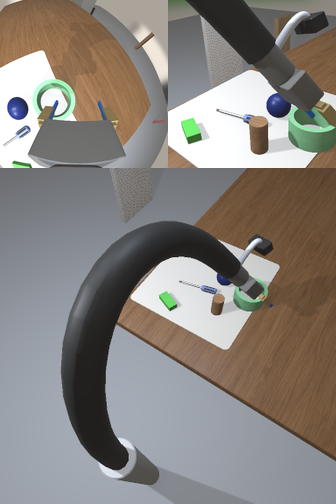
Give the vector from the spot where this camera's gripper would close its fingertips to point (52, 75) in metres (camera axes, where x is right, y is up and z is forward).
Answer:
(-0.082, 0.064, 0.064)

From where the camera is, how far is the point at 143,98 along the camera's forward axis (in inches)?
13.98

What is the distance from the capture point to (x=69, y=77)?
24.0cm

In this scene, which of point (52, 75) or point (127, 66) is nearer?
point (52, 75)

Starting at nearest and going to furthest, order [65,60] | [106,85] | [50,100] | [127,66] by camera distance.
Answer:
1. [50,100]
2. [65,60]
3. [106,85]
4. [127,66]

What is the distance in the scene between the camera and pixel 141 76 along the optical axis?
1779 millimetres

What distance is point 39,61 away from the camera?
21.7 cm

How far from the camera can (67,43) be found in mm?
282

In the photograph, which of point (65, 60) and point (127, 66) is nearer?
point (65, 60)

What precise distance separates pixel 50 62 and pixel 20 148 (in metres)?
0.291

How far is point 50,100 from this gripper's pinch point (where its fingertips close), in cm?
8.9

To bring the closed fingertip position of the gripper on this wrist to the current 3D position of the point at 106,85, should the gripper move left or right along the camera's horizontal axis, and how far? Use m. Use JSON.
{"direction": "right", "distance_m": 0.093}

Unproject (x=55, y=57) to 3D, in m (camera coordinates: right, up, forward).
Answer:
(-0.097, 0.092, 0.244)

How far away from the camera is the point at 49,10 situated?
34.3 cm

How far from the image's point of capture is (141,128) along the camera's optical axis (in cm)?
126.8

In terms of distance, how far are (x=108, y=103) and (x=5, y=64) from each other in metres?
0.395

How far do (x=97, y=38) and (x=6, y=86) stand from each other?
44.2 centimetres

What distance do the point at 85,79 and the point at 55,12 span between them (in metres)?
0.521

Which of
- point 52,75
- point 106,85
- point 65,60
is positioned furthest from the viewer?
point 106,85

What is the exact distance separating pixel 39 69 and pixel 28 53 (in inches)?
3.23

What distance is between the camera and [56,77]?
22.5cm

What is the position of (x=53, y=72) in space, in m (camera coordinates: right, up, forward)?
(-0.091, 0.035, 0.227)

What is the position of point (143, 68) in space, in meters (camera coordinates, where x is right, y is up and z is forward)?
(1.929, 0.495, 2.015)

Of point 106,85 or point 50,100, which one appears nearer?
point 50,100

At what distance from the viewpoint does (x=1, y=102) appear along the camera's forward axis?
133 millimetres

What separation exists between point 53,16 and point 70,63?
1.206 feet
